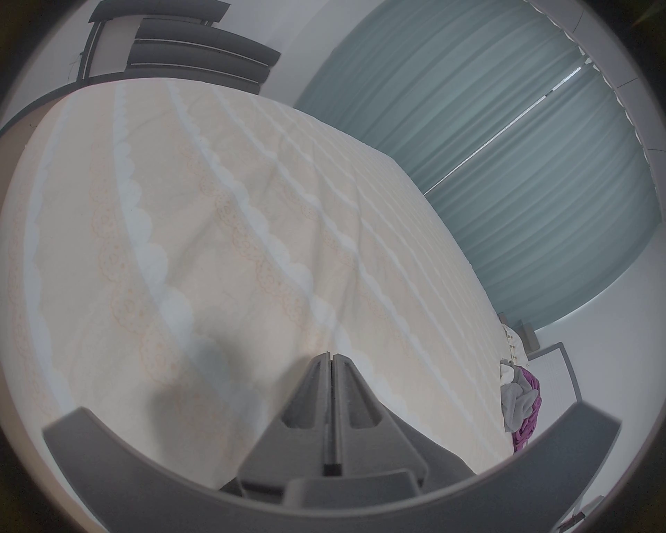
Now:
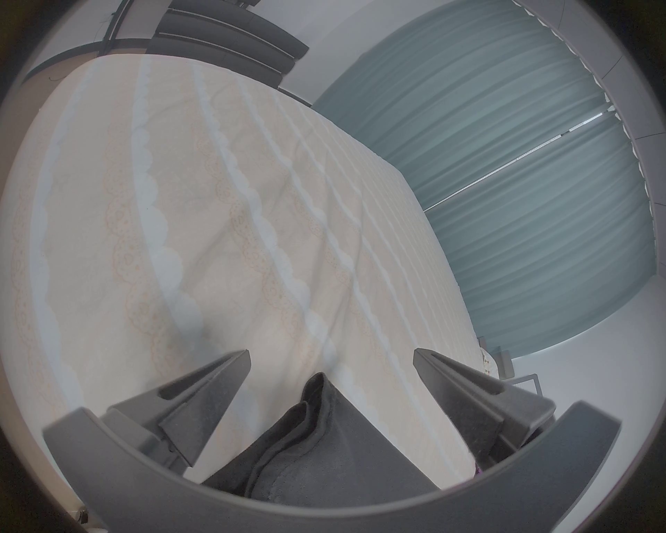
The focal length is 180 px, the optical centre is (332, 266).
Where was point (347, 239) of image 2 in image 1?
[346, 222]
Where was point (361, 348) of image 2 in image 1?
[377, 332]
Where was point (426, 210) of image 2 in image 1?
[425, 193]
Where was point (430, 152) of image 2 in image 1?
[418, 134]
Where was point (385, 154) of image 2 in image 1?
[375, 144]
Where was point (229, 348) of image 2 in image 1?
[225, 342]
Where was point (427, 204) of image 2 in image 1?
[425, 187]
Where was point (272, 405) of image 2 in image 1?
[281, 405]
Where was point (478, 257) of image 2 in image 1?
[484, 232]
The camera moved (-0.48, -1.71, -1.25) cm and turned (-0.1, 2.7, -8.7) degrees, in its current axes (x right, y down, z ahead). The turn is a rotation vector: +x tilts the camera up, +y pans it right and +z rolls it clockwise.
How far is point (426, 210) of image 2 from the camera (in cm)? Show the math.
In image 1: (425, 193)
Lens distortion: too large to triangulate
Depth ≈ 135.5 cm
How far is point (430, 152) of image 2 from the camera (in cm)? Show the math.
In image 1: (418, 134)
Lens distortion: too large to triangulate
Depth ≈ 119.5 cm
